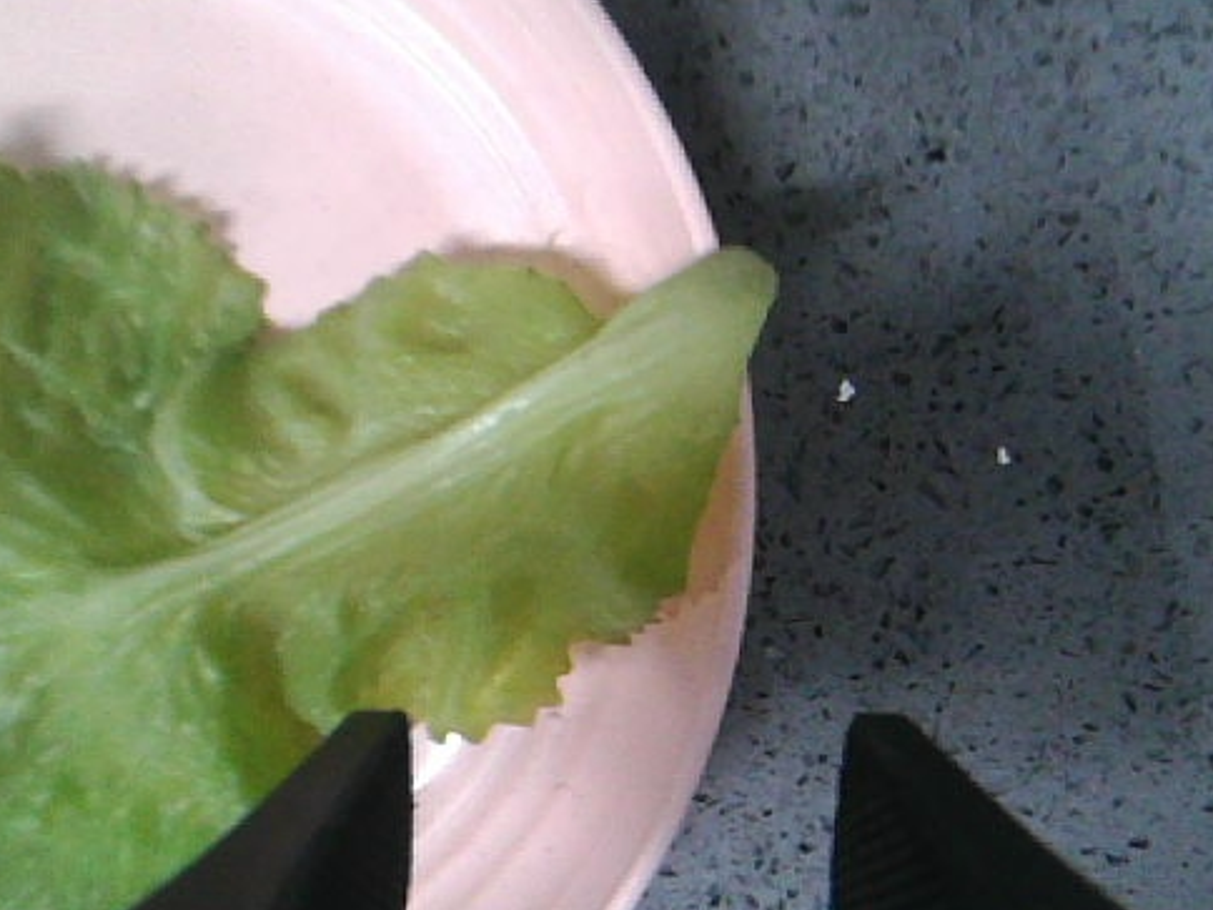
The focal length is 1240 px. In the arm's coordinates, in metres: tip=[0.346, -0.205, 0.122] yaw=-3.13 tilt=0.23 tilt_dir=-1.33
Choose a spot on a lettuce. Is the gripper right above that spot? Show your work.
Lettuce: pixel (149, 535)
Spot straight below the gripper: (641, 686)
Gap right in the picture ≈ -0.064 m
Gap up in the picture ≈ 0.017 m
Picture right, in the arm's axes = (cos(yaw), sin(yaw)) = (cos(-3.13), sin(-3.13)) = (-1.000, -0.012)
Picture up, in the arm's axes = (-sin(yaw), cos(yaw)) = (0.012, -1.000)
Move = gap right · picture right + gap up · picture up = -0.064 · (-1.000, -0.012) + 0.017 · (0.012, -1.000) = (0.064, -0.016) m
Target = tip + move = (0.346, -0.205) + (0.064, -0.016) = (0.410, -0.221) m
Length of the move = √(0.064² + (-0.016)²) = 0.066 m
Lined up (within 0.02 m)? 0.066 ≥ 0.02, so no
